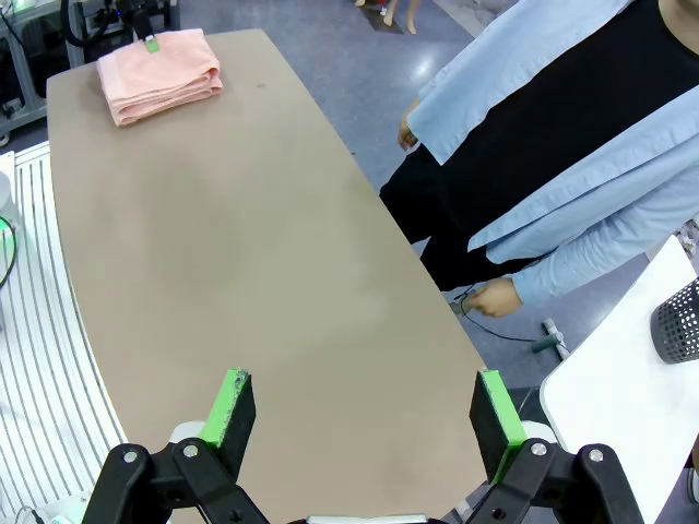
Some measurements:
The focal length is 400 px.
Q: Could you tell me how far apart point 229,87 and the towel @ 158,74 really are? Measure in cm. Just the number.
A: 17.1
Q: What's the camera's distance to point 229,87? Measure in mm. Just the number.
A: 801
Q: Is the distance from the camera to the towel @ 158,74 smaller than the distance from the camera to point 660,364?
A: yes
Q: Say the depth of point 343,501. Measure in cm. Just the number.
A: 52.0
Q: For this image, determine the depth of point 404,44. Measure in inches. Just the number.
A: 106.2
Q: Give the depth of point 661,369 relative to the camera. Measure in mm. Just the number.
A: 862
